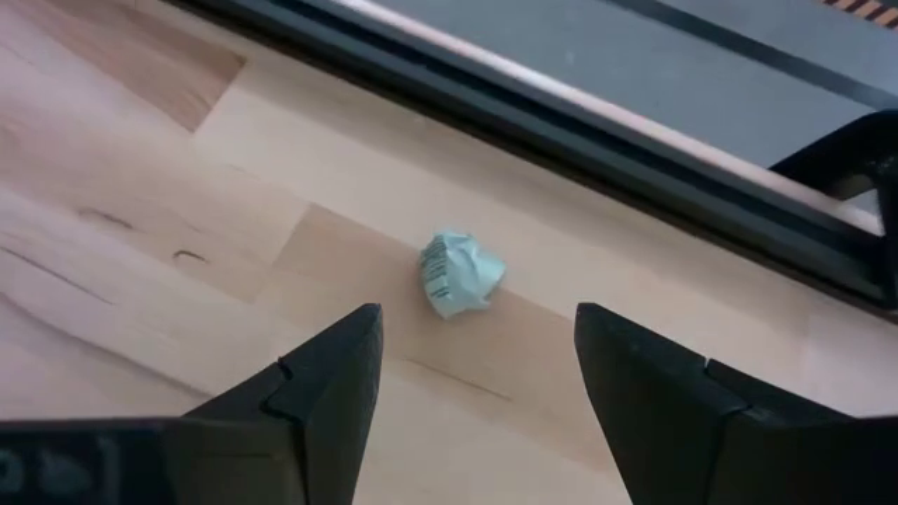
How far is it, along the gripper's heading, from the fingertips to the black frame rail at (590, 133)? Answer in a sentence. For the fingertips to be even with the black frame rail at (590, 133), the arm must advance 8.5 cm.
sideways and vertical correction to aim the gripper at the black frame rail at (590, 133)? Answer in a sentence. Aligning the claw with the black frame rail at (590, 133) in the gripper's frame takes 4.5 cm to the right and 3.6 cm up.
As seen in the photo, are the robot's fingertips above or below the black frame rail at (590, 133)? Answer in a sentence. The robot's fingertips appear below the black frame rail at (590, 133) in the photo.
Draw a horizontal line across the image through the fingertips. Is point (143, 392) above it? No.
